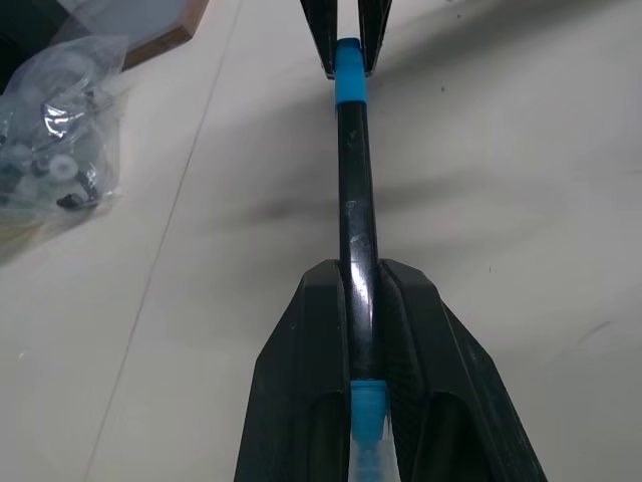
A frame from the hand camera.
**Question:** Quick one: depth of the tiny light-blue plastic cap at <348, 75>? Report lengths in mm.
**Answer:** 124 millimetres.

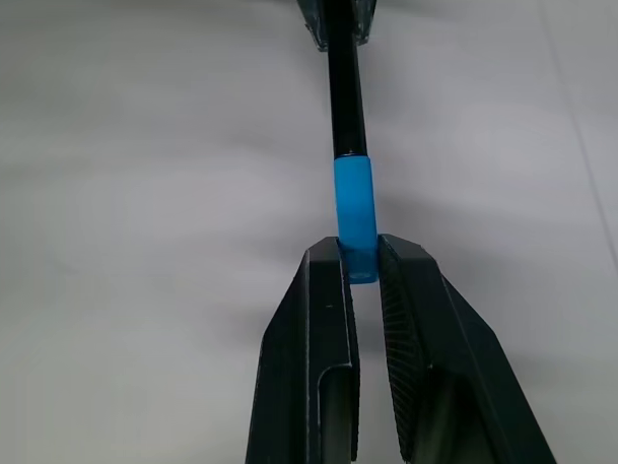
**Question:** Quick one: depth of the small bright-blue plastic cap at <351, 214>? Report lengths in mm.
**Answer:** 98 millimetres.

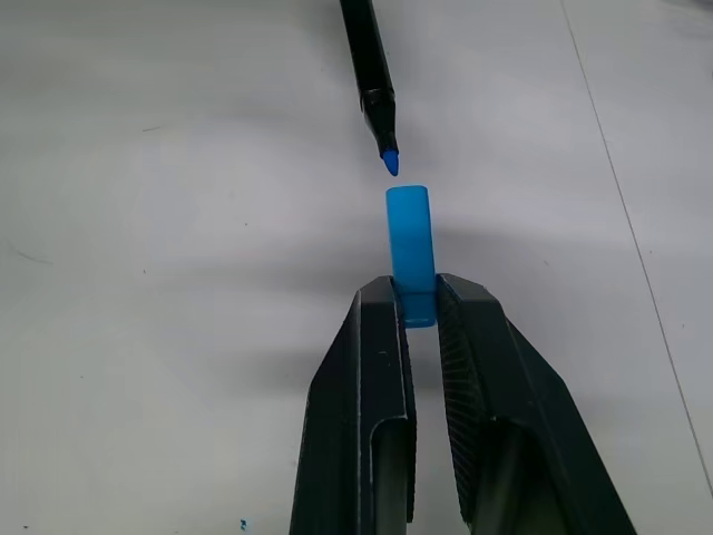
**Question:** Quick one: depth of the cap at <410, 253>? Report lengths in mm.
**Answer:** 99 millimetres.

